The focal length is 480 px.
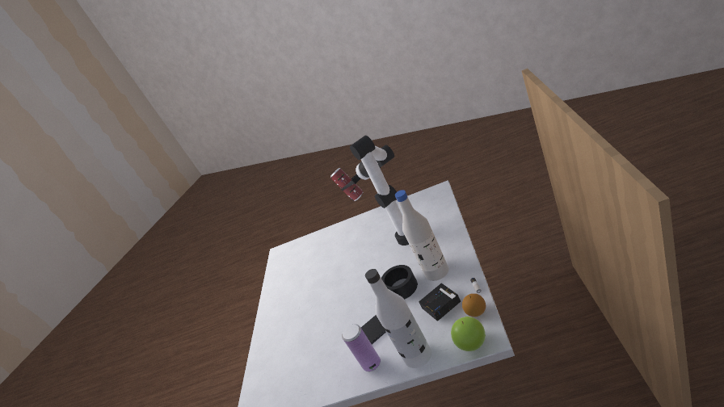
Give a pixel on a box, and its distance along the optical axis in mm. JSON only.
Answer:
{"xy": [439, 301], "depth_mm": 1303}

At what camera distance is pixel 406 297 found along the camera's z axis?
1.408 meters

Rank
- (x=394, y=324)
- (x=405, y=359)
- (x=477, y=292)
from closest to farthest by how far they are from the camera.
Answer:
(x=394, y=324) → (x=405, y=359) → (x=477, y=292)

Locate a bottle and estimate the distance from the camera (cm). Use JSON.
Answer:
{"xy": [399, 323], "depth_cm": 111.7}

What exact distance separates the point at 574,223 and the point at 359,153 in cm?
84.1

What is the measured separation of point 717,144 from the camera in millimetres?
2282

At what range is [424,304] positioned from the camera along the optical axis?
4.329 feet

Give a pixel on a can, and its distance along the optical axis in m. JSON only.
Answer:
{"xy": [343, 182], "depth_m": 1.806}

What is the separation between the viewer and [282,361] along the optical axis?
4.649 feet

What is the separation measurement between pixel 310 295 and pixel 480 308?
61.1 centimetres

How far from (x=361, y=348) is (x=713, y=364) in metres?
1.175

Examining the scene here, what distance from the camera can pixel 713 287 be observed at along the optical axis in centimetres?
173.4

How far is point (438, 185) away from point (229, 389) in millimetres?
1447

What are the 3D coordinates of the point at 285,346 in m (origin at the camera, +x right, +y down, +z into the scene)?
(-0.231, 0.432, 1.463)

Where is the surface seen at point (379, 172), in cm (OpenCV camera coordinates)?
(5.3, -9.5, 147.4)

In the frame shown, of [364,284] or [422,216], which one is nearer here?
[422,216]

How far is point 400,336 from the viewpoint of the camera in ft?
3.732

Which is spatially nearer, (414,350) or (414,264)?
(414,350)

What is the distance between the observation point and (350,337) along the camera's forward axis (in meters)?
1.188

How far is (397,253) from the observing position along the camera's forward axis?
1.594m
